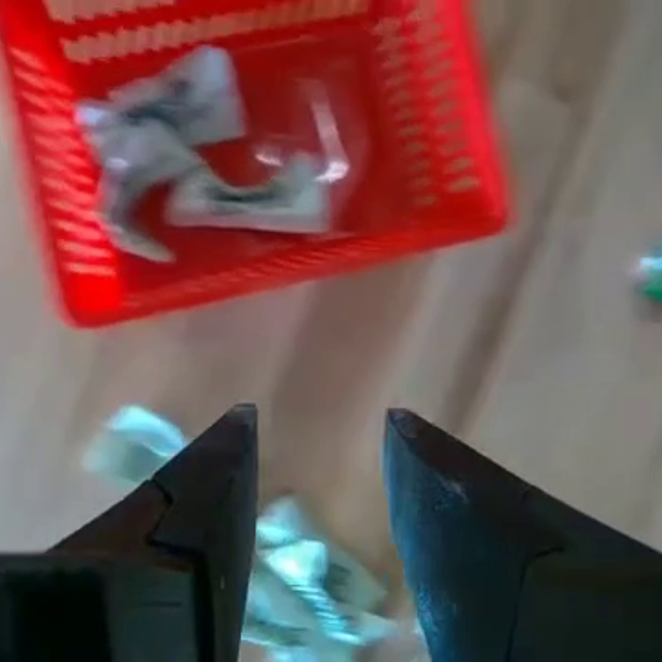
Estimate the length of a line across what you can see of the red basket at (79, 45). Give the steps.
Real span ≈ 15.0 cm
Edge pixels: (27, 166), (480, 71)
Span in the image = √((480 − 27)² + (166 − 71)²) = 463 px
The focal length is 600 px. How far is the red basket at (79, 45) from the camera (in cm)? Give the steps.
Depth = focal length × real span / span in the image = 600 × 15.0 / 463 = 19.4 cm
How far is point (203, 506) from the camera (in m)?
0.069
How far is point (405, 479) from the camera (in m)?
0.098
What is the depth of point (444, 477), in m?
0.081
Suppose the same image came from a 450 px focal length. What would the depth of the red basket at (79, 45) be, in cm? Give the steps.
Depth = focal length × real span / span in the image = 450 × 15.0 / 463 = 14.6 cm
